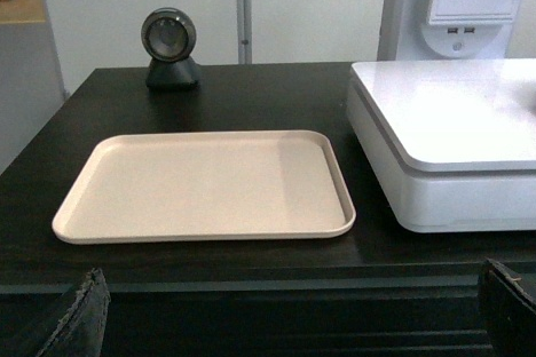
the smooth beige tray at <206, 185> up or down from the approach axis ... down
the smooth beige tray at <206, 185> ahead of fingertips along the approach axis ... 36.9cm
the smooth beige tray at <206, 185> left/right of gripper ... left
